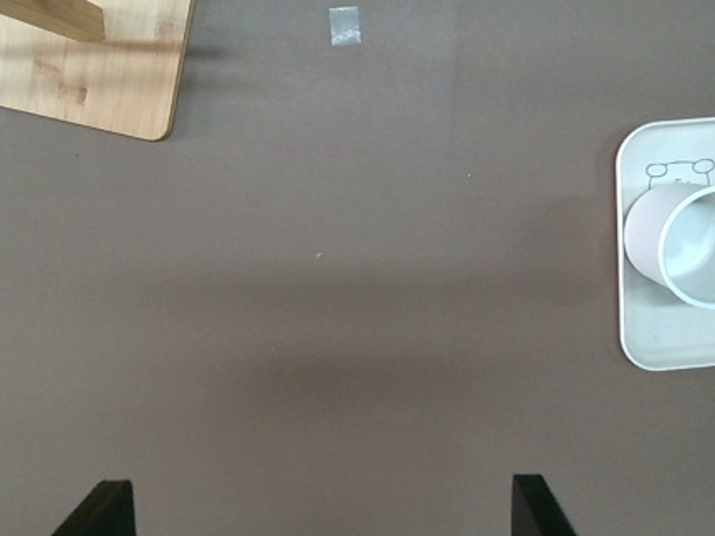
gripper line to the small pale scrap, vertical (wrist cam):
210 mm up
